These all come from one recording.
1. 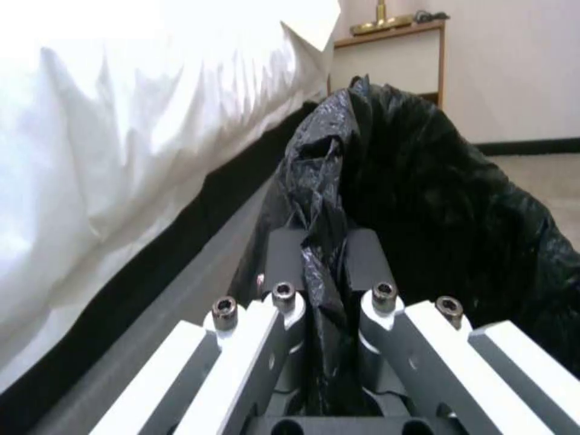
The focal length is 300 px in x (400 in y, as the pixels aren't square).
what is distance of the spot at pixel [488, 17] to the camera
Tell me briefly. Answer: Approximately 1.135 meters.
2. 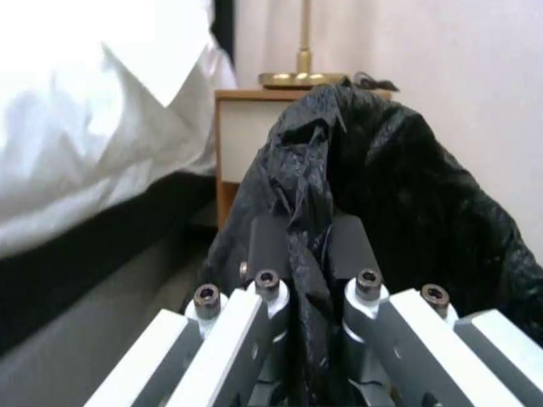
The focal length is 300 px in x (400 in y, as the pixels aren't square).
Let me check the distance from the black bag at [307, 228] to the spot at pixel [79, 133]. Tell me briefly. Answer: Somewhere around 0.405 meters.
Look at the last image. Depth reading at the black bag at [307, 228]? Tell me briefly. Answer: Maybe 0.114 meters.
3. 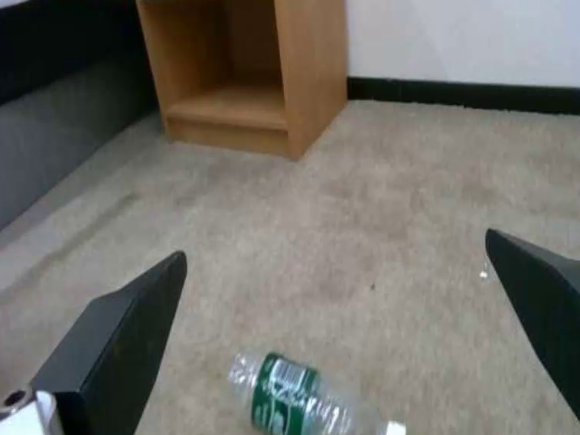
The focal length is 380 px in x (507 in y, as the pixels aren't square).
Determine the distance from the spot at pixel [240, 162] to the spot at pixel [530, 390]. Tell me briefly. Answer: Looks like 0.657 meters.
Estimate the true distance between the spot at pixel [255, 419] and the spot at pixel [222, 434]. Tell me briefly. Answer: That's roughly 0.063 meters.
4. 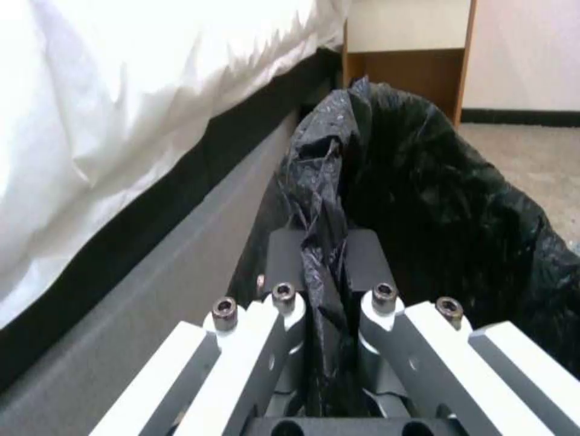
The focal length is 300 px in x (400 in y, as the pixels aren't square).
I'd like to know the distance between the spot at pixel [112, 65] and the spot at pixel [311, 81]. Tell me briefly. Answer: That's roughly 0.781 meters.
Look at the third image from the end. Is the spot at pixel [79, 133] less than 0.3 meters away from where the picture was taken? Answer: no
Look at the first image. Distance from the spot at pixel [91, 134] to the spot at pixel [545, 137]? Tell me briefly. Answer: The distance is about 1.520 meters.
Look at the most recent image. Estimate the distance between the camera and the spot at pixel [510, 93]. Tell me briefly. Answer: Looks like 1.162 meters.
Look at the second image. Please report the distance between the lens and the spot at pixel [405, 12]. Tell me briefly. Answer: About 0.845 meters.
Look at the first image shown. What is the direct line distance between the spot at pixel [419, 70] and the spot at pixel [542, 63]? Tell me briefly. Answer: It's about 0.544 meters.
